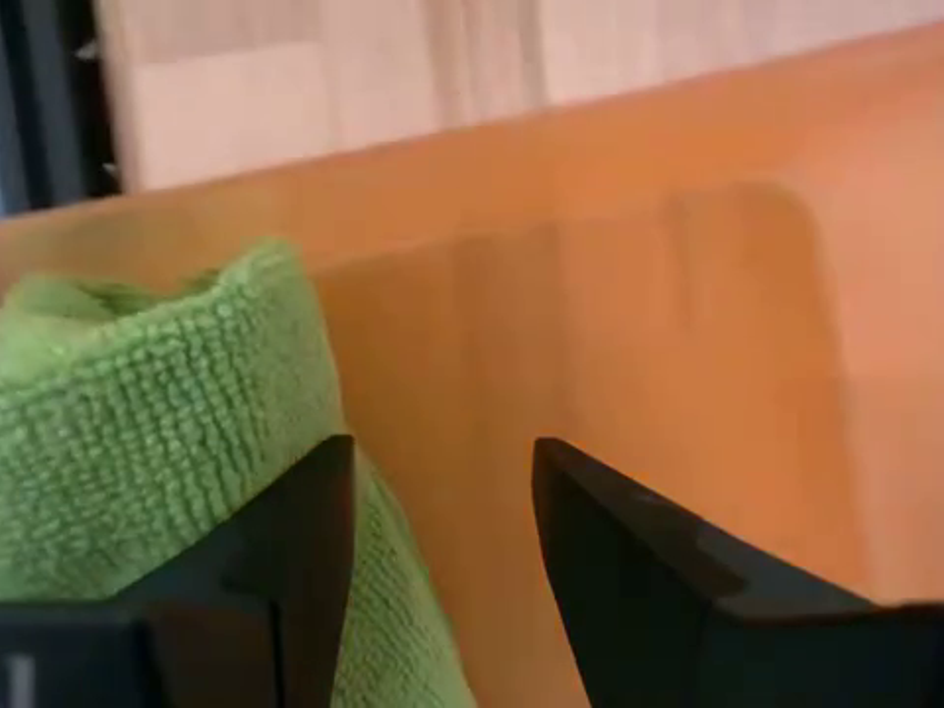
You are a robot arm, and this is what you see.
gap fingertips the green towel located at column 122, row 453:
53 mm.
